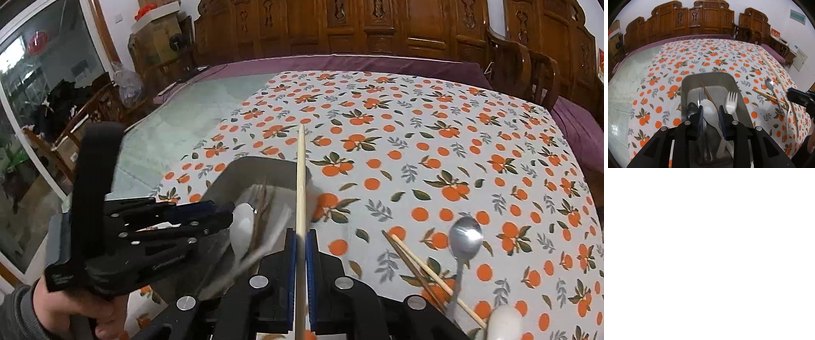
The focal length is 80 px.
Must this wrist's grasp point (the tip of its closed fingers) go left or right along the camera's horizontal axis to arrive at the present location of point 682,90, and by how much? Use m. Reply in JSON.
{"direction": "left", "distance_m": 0.061}

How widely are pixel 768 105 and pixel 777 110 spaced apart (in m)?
0.046

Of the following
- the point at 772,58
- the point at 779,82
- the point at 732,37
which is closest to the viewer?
the point at 779,82

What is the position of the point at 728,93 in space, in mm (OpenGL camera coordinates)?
(47, -16, -220)

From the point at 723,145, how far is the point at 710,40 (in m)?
0.581

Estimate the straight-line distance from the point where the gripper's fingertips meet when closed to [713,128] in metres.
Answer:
0.061

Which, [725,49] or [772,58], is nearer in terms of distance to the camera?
[725,49]

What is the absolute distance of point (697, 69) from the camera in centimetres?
27.9

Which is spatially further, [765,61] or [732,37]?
[732,37]

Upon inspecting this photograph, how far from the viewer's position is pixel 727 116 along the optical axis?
91 millimetres

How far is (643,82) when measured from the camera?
22.6cm

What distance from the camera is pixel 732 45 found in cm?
45.7

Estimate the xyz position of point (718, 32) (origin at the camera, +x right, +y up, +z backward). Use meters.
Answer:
(0.108, 0.824, -0.972)

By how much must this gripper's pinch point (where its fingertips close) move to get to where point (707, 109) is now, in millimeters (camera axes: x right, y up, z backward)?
(-9, -11, -35)

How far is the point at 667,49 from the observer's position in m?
0.397

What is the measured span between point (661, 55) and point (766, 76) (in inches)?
21.32

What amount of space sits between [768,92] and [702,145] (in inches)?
10.58

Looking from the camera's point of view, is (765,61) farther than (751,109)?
Yes

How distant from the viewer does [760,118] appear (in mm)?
176

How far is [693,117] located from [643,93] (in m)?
0.237

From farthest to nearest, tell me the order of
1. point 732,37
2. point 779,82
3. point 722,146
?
point 732,37
point 779,82
point 722,146

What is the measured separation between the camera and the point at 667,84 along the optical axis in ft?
0.752

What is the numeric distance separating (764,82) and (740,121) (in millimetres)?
201

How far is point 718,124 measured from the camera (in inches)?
6.34

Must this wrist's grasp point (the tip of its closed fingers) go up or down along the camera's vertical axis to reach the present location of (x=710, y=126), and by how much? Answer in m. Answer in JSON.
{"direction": "down", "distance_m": 0.051}

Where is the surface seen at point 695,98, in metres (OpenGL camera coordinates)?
(-0.040, -0.028, -0.203)

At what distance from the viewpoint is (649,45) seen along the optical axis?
31.18 inches
